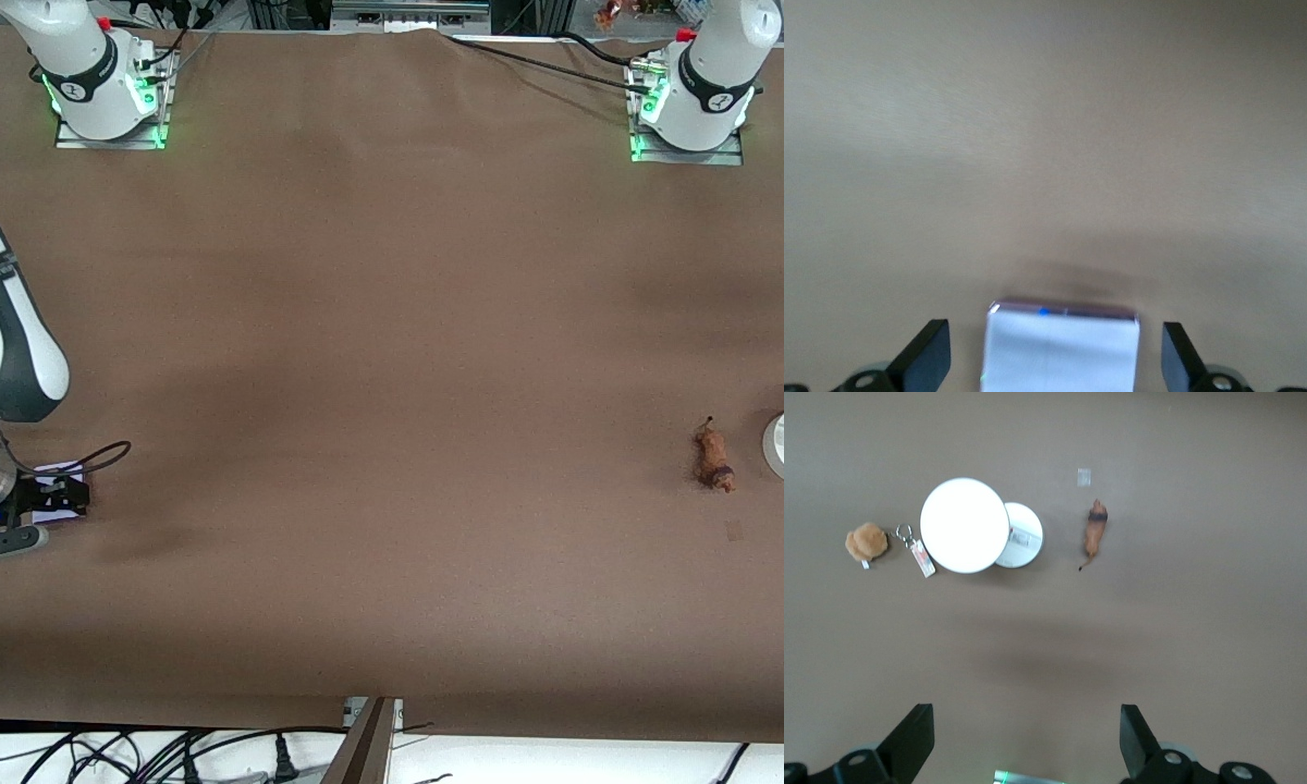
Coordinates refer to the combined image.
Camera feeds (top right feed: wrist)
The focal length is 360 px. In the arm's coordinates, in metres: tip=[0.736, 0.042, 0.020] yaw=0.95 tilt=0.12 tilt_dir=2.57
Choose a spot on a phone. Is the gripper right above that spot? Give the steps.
Phone: pixel (1062, 366)
Where the gripper would land: (1061, 323)
Error right in the image ≈ 0.001 m
Error up in the image ≈ -0.022 m
Image right, in the arm's axes = (cos(yaw), sin(yaw)) = (cos(0.95), sin(0.95)) = (0.582, 0.813)
Image up, in the arm's axes = (-sin(yaw), cos(yaw)) = (-0.813, 0.582)
Move = error right × image right + error up × image up = 0.001 × (0.582, 0.813) + (-0.022) × (-0.813, 0.582) = (0.018, -0.012) m
Goal = tip + move = (0.736, 0.042) + (0.018, -0.012) = (0.754, 0.030) m
Length of the move = √(0.018² + (-0.012)²) = 0.022 m
Lined up (within 0.02 m)? 0.022 ≥ 0.02, so no
